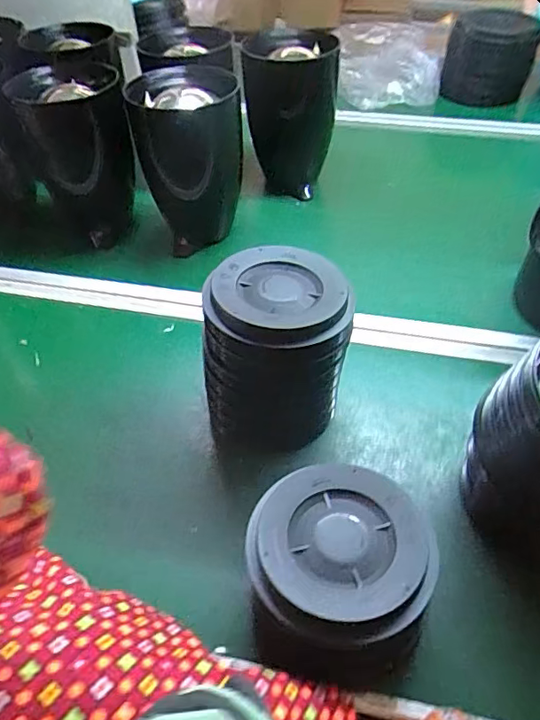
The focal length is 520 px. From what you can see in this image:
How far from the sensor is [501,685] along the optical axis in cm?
35.4

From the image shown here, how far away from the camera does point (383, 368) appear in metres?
0.546

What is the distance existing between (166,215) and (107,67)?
187mm

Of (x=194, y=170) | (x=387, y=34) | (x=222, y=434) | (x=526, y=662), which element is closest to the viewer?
(x=526, y=662)

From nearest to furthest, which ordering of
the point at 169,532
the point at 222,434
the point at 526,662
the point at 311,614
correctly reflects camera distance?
the point at 311,614
the point at 526,662
the point at 169,532
the point at 222,434

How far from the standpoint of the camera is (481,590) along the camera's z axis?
0.396m

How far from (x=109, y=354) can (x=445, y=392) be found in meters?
0.359

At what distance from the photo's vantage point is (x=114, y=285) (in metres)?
0.637

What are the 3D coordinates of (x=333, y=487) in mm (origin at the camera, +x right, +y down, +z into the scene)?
(45, 90, 366)

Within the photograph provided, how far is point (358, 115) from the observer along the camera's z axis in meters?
0.964

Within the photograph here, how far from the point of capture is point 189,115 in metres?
0.586

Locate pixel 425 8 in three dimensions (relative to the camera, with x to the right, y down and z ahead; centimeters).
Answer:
(66.9, -151.4, 224.5)

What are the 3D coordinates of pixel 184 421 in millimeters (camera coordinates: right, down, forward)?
(-82, 60, 506)

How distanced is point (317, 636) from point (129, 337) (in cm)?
39.0

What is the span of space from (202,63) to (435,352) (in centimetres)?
45.7

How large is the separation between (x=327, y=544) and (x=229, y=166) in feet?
1.613

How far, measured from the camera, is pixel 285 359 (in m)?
0.404

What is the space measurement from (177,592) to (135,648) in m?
0.144

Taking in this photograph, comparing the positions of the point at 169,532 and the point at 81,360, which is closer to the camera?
the point at 169,532

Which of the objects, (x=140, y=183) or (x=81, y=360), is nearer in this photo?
(x=81, y=360)

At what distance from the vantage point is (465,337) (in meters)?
0.562

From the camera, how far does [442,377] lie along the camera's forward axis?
53.4 cm

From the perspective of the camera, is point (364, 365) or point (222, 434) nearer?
point (222, 434)
